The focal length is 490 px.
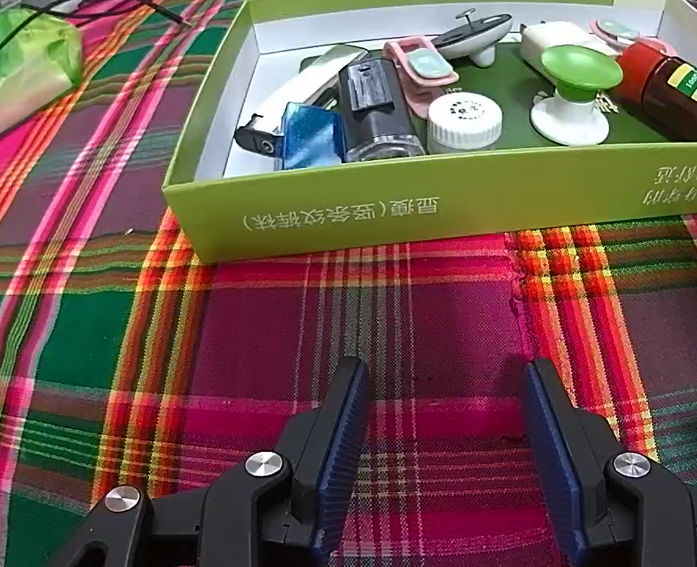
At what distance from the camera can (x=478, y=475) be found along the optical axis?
4.38 inches

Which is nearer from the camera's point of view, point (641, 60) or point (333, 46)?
point (641, 60)

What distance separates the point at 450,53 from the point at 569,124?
6.4cm

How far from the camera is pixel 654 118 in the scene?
0.550 ft

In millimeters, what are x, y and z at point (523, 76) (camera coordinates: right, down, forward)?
(79, -98, 202)

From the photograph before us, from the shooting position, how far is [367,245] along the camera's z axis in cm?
15.4

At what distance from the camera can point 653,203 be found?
140mm

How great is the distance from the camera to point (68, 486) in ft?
0.401

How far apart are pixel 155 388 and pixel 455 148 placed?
125mm

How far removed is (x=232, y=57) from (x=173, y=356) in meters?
0.134

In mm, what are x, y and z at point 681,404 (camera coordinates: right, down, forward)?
(90, 36, 109)

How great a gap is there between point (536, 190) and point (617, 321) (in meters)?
0.047

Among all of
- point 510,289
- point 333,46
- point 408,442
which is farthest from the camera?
point 333,46

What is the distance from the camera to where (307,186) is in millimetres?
133

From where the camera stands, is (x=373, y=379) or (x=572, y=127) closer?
(x=373, y=379)

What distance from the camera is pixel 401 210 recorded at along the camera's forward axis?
0.141 meters

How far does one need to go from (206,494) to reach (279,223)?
3.39 inches

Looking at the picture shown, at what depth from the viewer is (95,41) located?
315mm

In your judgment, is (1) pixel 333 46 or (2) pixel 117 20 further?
(2) pixel 117 20

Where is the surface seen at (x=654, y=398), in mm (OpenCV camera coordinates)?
(82, 34, 112)

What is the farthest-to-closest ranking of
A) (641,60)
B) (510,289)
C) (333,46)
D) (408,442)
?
(333,46)
(641,60)
(510,289)
(408,442)

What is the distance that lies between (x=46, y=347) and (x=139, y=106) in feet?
0.467

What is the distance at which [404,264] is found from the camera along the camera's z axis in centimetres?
15.1
